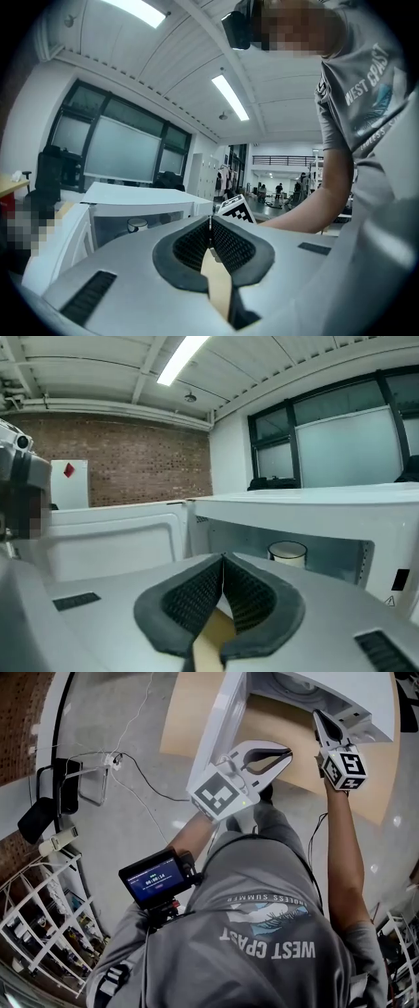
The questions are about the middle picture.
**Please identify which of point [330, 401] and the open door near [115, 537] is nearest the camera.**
open door near [115, 537]

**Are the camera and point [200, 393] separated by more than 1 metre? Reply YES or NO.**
YES

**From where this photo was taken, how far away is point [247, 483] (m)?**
2.80

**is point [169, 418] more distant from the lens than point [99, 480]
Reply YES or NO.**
YES

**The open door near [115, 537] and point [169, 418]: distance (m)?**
3.04

